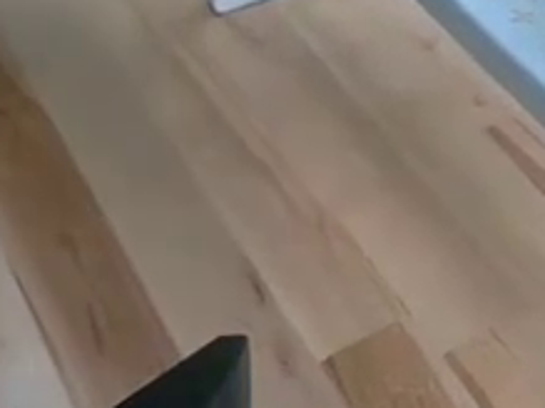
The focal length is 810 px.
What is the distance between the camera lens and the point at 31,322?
0.326 meters

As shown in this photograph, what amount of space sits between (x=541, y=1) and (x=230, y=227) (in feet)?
0.559

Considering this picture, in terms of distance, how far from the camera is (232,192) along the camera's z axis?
36.7cm

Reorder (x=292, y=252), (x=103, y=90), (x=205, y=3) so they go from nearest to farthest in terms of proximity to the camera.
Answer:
1. (x=292, y=252)
2. (x=103, y=90)
3. (x=205, y=3)

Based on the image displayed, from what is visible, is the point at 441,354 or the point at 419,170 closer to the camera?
the point at 441,354

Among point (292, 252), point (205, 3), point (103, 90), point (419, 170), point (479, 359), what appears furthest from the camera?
point (205, 3)

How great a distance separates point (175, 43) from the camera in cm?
43.0

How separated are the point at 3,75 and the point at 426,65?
0.214 m

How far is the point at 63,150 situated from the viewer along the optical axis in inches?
15.08

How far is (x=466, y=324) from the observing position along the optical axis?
322mm

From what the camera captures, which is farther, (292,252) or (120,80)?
(120,80)

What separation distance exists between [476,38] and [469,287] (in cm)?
13.4

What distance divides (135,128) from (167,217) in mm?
57

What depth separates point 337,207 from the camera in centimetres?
36.1

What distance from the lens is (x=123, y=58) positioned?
1.387 ft

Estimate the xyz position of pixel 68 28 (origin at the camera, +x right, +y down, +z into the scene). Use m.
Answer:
(-0.107, -0.092, 0.438)

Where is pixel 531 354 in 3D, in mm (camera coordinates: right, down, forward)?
(104, 60, 314)

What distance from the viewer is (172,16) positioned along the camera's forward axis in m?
0.444

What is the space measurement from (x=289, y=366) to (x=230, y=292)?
0.138ft

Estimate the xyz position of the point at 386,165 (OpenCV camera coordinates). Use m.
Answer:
(0.054, -0.018, 0.377)

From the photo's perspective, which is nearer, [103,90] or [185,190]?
[185,190]

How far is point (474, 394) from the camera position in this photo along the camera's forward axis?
30.3 centimetres

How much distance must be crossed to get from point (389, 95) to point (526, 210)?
0.093 meters
